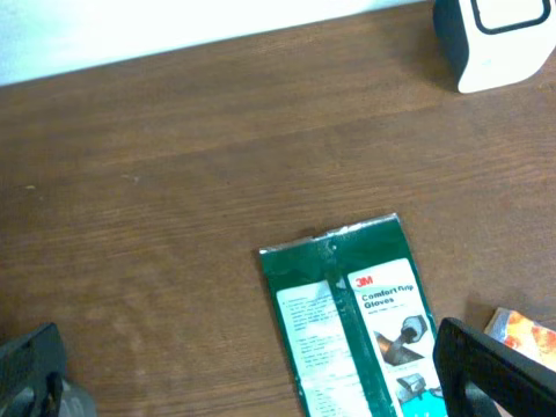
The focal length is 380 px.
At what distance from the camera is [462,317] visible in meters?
0.36

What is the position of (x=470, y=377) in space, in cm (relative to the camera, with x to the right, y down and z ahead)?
(4.2, 3.6, 8.4)

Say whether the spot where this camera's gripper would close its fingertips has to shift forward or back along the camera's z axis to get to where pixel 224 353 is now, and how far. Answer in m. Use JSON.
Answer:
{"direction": "forward", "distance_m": 0.260}

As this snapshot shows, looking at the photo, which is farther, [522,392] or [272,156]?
[272,156]

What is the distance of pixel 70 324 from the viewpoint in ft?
1.20

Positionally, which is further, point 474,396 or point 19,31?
point 19,31

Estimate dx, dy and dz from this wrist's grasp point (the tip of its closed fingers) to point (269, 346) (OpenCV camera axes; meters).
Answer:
(-0.001, 0.097, 0.261)

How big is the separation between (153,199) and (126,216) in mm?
34

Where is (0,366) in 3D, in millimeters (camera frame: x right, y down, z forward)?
(-54, 31, 68)

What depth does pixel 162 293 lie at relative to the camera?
0.37m

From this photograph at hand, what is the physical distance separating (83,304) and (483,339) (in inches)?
15.12

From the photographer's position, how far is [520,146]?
1.364 feet

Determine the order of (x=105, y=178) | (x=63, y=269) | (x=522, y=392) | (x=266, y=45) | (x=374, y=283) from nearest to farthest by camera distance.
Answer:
(x=522, y=392) < (x=374, y=283) < (x=63, y=269) < (x=105, y=178) < (x=266, y=45)

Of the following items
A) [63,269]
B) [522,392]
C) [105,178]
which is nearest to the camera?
[522,392]

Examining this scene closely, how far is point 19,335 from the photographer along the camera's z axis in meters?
0.36

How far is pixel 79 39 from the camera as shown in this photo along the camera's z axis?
16.88 inches

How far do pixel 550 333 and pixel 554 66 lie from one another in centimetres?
30.2

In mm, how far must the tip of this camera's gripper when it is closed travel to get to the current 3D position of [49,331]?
48

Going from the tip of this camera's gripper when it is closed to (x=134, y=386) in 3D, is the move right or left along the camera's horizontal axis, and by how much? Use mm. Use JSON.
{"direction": "left", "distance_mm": 128}

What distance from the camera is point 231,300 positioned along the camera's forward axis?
0.37m

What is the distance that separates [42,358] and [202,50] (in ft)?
1.49

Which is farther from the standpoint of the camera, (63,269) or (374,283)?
(63,269)

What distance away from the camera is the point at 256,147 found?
424 mm

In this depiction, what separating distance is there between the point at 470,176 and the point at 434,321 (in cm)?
15.6

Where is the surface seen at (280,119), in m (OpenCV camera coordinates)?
(0.002, -0.102, 0.434)

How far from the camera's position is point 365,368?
0.33 metres

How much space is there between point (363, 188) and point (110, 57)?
0.35 m
